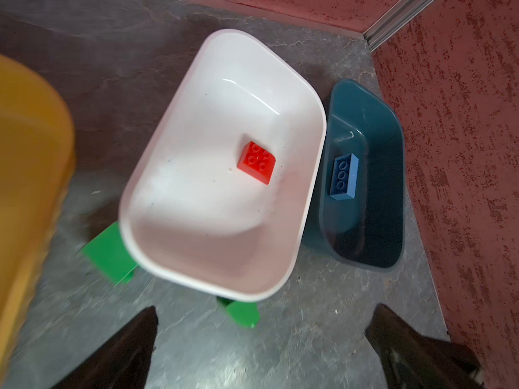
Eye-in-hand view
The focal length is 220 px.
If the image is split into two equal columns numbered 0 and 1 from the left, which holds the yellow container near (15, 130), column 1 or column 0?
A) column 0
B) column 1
A
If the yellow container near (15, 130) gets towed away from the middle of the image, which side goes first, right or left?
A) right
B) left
B
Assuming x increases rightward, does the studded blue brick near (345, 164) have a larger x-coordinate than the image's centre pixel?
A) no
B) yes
B
